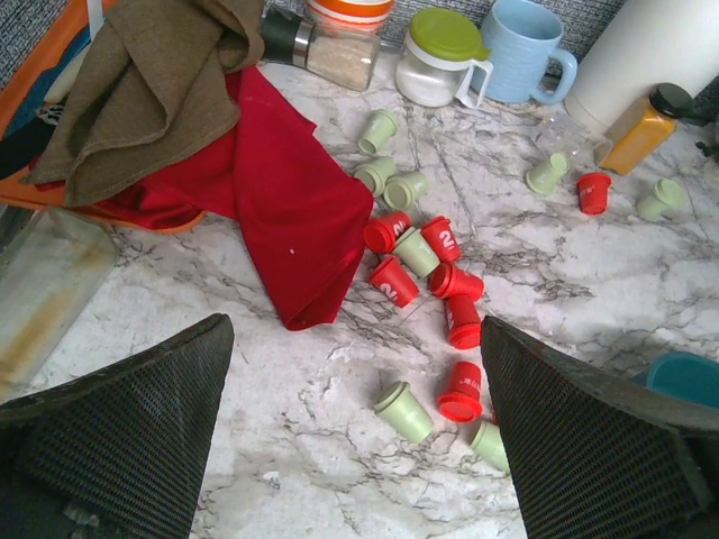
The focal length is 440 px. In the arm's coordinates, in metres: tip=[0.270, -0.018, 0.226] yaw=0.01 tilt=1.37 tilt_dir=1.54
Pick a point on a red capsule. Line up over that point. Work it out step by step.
Red capsule: at (461, 393)
Spot straight below the gripper: (296, 425)
Error right in the image: about 0.126 m
Error up in the image: about 0.023 m
Image right, in the arm's axes = (cos(yaw), sin(yaw)) = (cos(0.01), sin(0.01)) = (1.000, 0.010)
Image up, in the arm's axes = (-sin(yaw), cos(yaw)) = (-0.010, 1.000)
Move = error right * image right + error up * image up = 0.126 * (1.000, 0.010) + 0.023 * (-0.010, 1.000) = (0.126, 0.024) m
New position = tip + move = (0.270, -0.018) + (0.126, 0.024) = (0.396, 0.006) m
Length of the move = sqrt(0.126^2 + 0.024^2) = 0.128 m
Lined up already (within 0.02 m)? 0.128 >= 0.02, so no
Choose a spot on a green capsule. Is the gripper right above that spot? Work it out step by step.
Green capsule: at (404, 412)
Spot straight below the gripper: (296, 425)
Error right in the image: about 0.079 m
Error up in the image: about 0.007 m
Image right, in the arm's axes = (cos(yaw), sin(yaw)) = (cos(0.01), sin(0.01)) = (1.000, 0.010)
Image up, in the arm's axes = (-sin(yaw), cos(yaw)) = (-0.010, 1.000)
Move = error right * image right + error up * image up = 0.079 * (1.000, 0.010) + 0.007 * (-0.010, 1.000) = (0.079, 0.008) m
New position = tip + move = (0.270, -0.018) + (0.079, 0.008) = (0.349, -0.010) m
Length of the move = sqrt(0.079^2 + 0.008^2) = 0.079 m
Lined up (within 0.02 m)? 0.079 >= 0.02, so no
